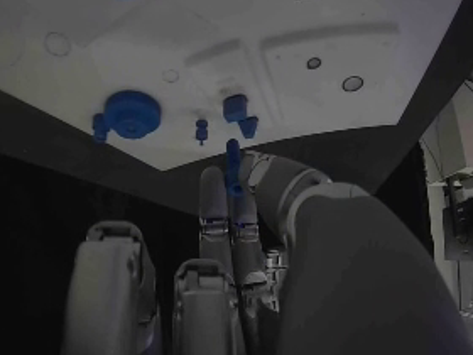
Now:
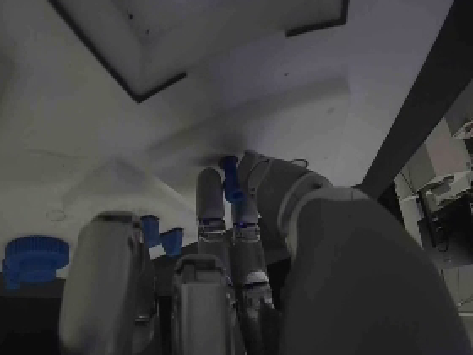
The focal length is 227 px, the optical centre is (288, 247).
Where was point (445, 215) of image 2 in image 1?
[470, 207]
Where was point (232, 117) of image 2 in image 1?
[326, 30]
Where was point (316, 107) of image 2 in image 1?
[378, 38]
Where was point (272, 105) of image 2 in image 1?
[352, 30]
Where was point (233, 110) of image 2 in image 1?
[328, 26]
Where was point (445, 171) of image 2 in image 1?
out of view
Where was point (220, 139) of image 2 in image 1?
[315, 43]
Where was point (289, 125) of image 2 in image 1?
[359, 47]
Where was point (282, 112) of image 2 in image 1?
[357, 36]
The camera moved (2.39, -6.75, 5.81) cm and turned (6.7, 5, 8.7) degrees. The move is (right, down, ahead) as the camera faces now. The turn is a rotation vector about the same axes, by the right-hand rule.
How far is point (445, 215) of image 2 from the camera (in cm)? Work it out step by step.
Same point in image 1: (470, 207)
Lens distortion: too large to triangulate
Depth by eye ≈ 139.0 cm
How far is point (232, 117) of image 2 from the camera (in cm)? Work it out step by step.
Same point in image 1: (326, 30)
Lens distortion: too large to triangulate
Depth by eye ≈ 10.1 cm
